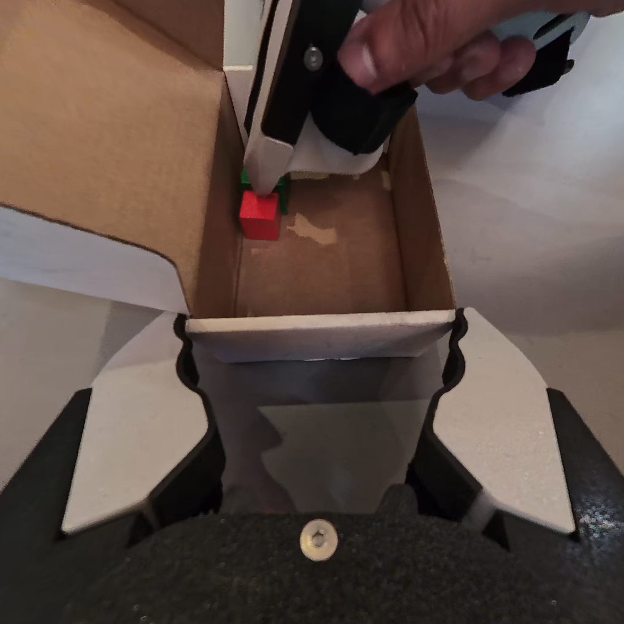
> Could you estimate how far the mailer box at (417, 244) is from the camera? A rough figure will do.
16 cm
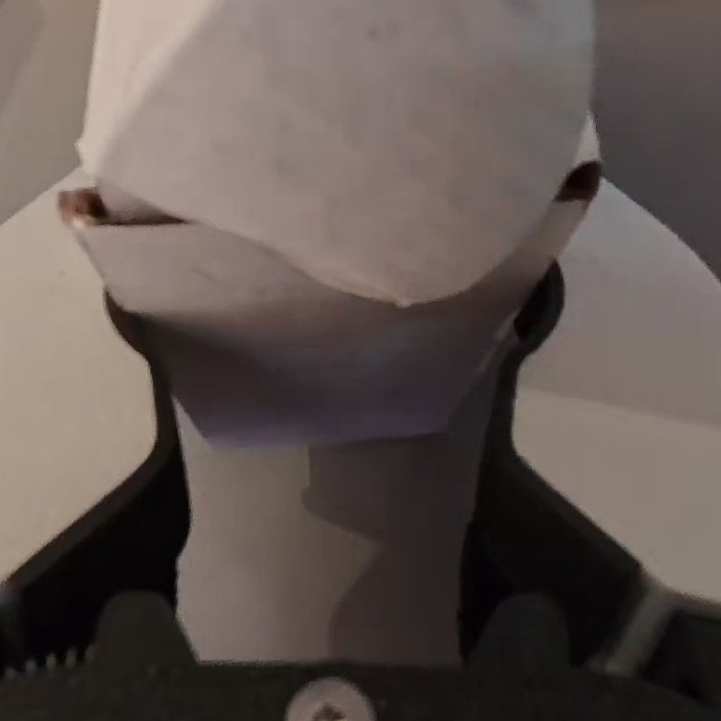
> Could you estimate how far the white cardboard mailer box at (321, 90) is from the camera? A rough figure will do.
6 cm
